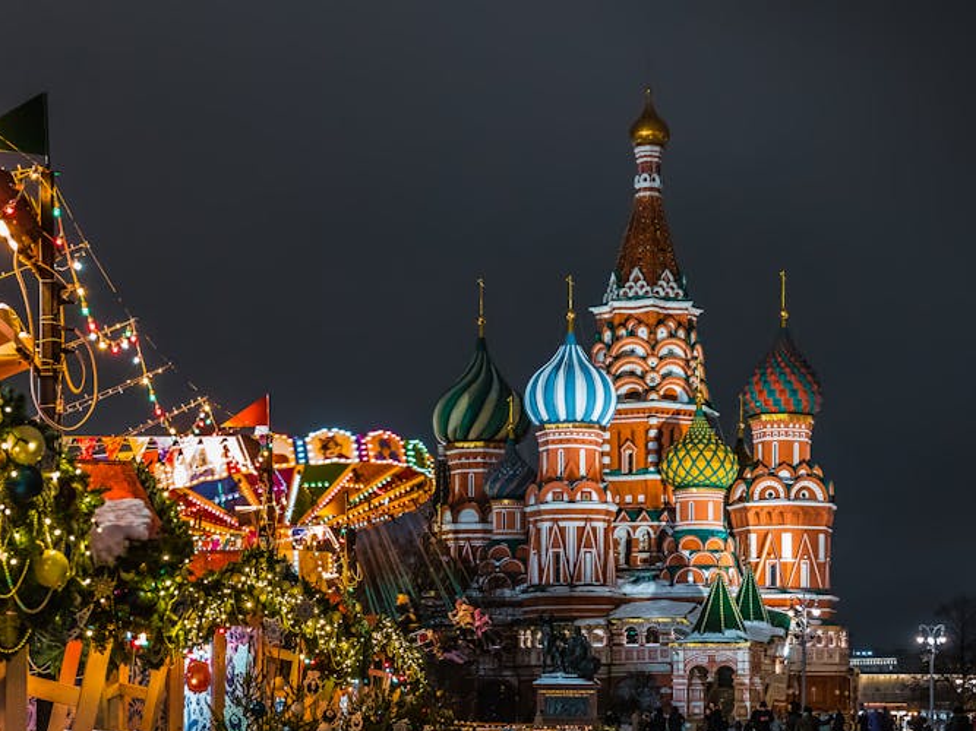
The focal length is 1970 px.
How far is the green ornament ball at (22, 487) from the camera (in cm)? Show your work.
Edge pixels: (5, 485), (43, 485)
Physical size ≈ 14.6 cm
Apparent size = 43 − 5 = 38 px
Distance = focal length × physical size ÷ apparent size = 1970 × 14.6 ÷ 38 = 756.9 cm
